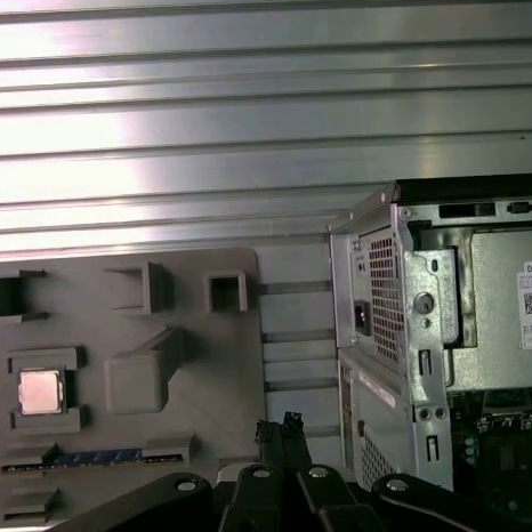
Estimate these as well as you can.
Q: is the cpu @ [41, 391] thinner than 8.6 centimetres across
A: yes
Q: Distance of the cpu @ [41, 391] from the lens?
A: roughly 34.8 centimetres
